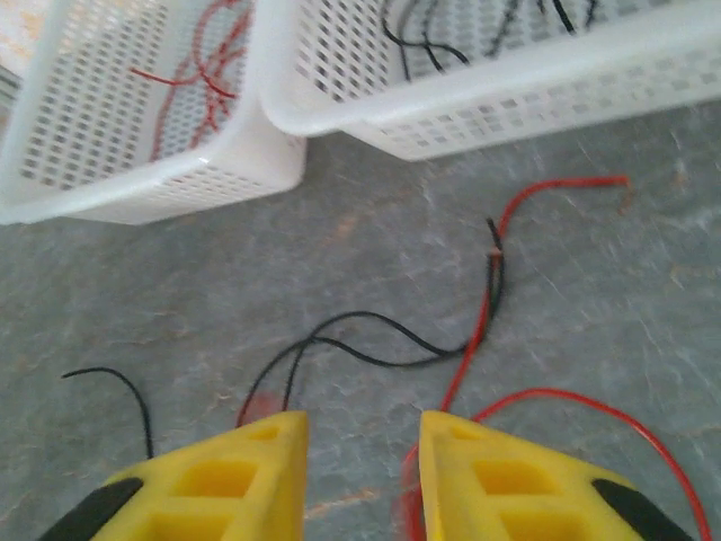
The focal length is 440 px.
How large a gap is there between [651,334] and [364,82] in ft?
0.716

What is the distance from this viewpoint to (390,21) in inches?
12.67

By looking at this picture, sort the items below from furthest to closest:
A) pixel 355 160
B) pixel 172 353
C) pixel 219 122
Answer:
pixel 219 122
pixel 172 353
pixel 355 160

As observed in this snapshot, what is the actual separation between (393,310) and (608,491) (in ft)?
0.697

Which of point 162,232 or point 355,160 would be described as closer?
point 355,160

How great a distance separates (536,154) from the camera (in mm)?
261

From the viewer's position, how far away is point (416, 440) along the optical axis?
243mm

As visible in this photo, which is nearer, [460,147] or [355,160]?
[460,147]

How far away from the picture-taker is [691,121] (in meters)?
0.228

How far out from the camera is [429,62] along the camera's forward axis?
0.309m

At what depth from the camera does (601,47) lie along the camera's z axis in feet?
0.491

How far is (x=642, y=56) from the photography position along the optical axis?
0.148 m

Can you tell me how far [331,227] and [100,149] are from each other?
250mm

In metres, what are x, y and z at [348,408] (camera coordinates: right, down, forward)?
(-0.010, 0.086, 0.267)

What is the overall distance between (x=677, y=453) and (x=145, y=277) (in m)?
0.393

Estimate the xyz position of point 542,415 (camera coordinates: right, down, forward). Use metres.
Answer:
(0.089, 0.074, 0.219)

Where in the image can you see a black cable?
(384,318)

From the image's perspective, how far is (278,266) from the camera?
32.4 centimetres
